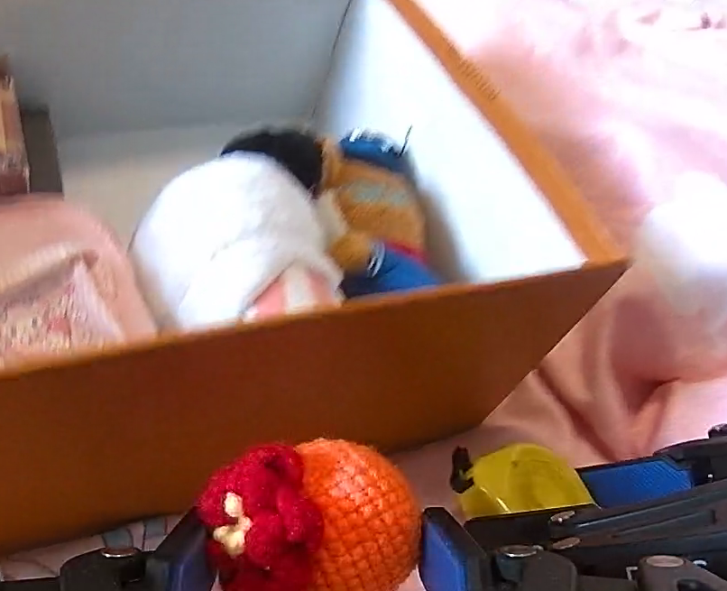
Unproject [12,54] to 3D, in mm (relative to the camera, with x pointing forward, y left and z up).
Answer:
(274, 162, 118)

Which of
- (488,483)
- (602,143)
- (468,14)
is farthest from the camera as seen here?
(468,14)

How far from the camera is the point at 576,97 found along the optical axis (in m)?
0.376

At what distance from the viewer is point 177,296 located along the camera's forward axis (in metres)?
0.221

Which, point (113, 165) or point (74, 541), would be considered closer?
point (74, 541)

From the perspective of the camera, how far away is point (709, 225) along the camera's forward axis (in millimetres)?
298

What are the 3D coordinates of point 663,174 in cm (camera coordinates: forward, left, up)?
(31.4, -15.1, 6.3)

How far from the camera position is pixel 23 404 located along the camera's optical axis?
0.136 meters

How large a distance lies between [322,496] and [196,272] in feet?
0.360

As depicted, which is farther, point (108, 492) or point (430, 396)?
point (430, 396)

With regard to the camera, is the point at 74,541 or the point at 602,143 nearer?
the point at 74,541

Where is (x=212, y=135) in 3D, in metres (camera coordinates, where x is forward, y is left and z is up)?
(0.362, 0.082, 0.090)

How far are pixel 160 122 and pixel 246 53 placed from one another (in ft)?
0.197

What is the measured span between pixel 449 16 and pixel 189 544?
39.3cm

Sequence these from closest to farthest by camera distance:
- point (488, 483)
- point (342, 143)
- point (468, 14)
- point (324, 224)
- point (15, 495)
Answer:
point (15, 495) < point (488, 483) < point (324, 224) < point (342, 143) < point (468, 14)

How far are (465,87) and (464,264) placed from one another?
7.8 centimetres

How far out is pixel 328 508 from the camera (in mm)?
132

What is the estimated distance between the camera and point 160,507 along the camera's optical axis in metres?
0.209

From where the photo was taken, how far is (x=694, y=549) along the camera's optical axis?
129 millimetres

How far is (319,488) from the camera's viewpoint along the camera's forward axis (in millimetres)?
135

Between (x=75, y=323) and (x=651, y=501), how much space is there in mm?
181

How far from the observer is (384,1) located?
31.5cm

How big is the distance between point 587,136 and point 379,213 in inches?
5.66
